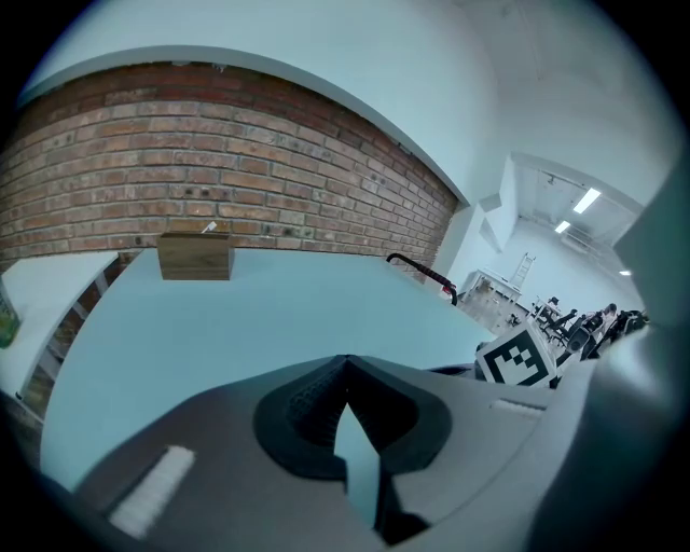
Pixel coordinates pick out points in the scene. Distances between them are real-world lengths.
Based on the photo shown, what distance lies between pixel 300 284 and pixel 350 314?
0.587 ft

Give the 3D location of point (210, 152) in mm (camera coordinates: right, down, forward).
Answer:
(-436, -401, 367)

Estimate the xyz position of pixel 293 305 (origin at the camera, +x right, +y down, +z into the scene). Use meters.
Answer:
(-0.120, 0.076, 0.380)

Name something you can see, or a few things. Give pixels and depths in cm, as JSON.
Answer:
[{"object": "wooden box", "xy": [195, 257], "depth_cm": 31.4}]

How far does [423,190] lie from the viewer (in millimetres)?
973

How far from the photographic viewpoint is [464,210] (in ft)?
4.184

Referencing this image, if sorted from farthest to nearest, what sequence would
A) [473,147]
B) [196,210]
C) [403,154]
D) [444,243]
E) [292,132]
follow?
1. [444,243]
2. [473,147]
3. [403,154]
4. [292,132]
5. [196,210]

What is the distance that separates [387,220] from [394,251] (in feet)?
0.842

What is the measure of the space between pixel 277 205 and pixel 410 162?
78.8 cm

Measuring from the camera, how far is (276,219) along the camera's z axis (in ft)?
1.999

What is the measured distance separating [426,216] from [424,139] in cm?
60.5

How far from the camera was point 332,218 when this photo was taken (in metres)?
0.740

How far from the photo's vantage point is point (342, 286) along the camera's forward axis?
1.773 feet

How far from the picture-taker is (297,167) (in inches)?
21.69

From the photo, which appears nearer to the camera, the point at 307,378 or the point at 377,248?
the point at 307,378

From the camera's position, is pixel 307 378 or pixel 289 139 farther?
pixel 289 139

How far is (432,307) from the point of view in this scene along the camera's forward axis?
58.0 cm

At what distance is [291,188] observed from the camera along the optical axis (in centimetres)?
58.1
